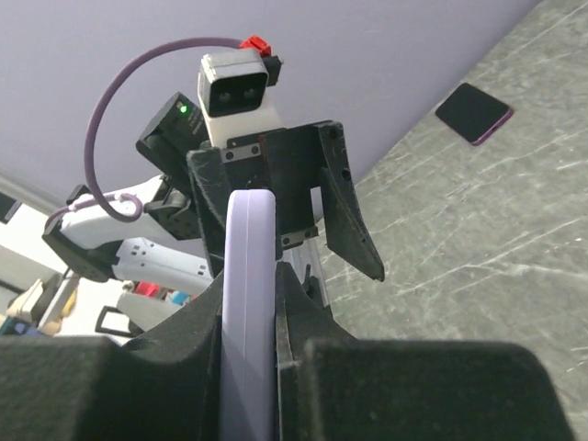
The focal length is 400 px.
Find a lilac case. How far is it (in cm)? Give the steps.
Location: (248, 265)
Edge pixels: (222, 314), (274, 315)
Apparent size = √((274 - 222)² + (315 - 314)²) = 52 px
Actual size ≈ 1.2 cm
Distance = focal length × actual size / apparent size = 400 × 1.2 / 52 = 9.2 cm
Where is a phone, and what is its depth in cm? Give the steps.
Location: (470, 112)
Edge pixels: (457, 132), (488, 94)
Apparent size = √((488 - 457)² + (132 - 94)²) = 49 px
Actual size ≈ 7.2 cm
Distance = focal length × actual size / apparent size = 400 × 7.2 / 49 = 58.8 cm
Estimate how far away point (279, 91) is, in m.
0.737
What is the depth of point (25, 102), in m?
0.717
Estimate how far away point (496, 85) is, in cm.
61.7
